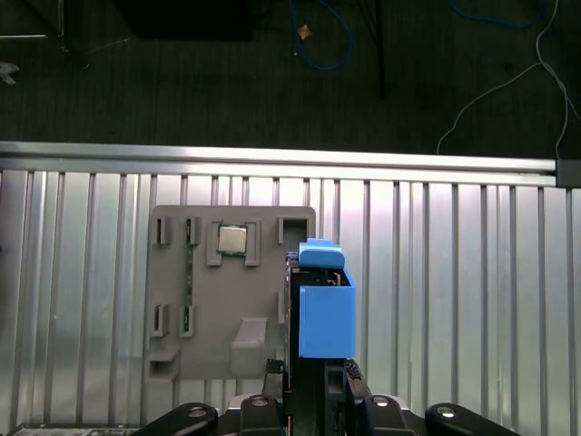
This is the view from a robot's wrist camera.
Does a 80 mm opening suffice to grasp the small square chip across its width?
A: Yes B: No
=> A
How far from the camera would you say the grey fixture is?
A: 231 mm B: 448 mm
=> B
